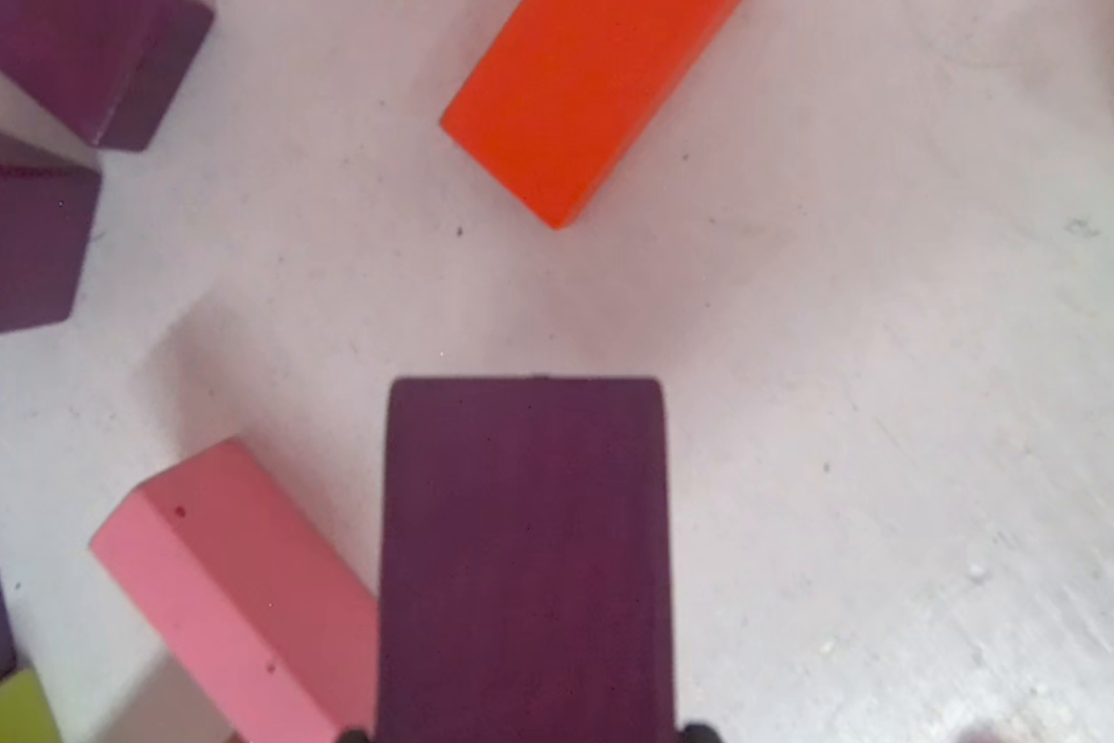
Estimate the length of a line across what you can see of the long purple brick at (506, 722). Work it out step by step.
Physical span ~ 3.1 cm
Edge pixels: (378, 722), (673, 722)
Apparent span = 673 - 378 = 295 px
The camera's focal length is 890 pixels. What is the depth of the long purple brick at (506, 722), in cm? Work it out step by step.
Distance = focal length * physical span / apparent span = 890 * 3.1 / 295 = 9.4 cm
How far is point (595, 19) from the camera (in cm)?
13.7
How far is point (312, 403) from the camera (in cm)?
16.6
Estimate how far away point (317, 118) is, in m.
0.162
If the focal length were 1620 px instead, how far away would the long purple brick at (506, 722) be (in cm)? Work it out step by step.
Distance = focal length * physical span / apparent span = 1620 * 3.1 / 295 = 17.0 cm
